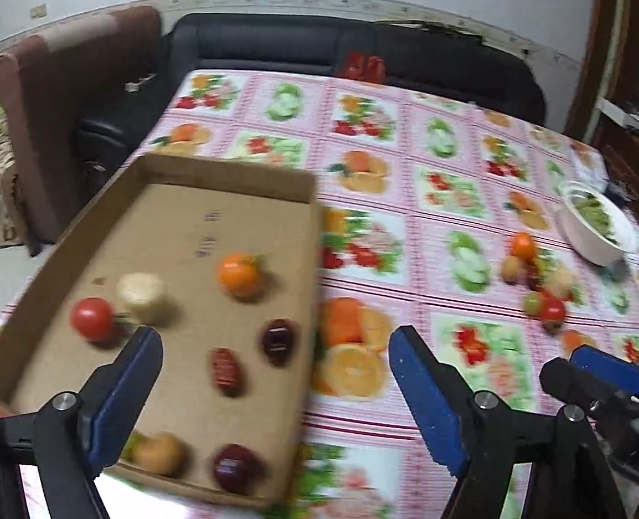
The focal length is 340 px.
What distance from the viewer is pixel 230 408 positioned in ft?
0.659

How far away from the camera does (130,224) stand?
303mm

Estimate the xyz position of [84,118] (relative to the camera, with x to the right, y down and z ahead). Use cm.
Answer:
(-91.0, -55.3, 102.5)

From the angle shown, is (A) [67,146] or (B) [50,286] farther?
(A) [67,146]

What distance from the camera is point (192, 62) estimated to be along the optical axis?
1.317 meters

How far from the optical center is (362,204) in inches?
14.97

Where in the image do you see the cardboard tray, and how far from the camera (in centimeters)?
(204, 186), 35.7 centimeters

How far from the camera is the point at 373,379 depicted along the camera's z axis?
0.237 metres

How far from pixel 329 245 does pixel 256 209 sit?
0.283 feet

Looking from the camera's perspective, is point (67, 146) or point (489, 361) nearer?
point (489, 361)

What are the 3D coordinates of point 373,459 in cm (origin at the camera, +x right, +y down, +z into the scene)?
(3.9, 13.0, 19.4)

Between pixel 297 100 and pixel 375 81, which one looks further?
pixel 375 81

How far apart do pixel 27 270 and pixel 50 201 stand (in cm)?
38.6

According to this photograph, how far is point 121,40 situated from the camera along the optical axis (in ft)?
3.644

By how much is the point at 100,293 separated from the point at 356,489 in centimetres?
24.3

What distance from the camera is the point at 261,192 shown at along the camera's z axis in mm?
358

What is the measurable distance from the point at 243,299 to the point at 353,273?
4.00 inches

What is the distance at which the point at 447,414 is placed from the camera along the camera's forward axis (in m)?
0.075
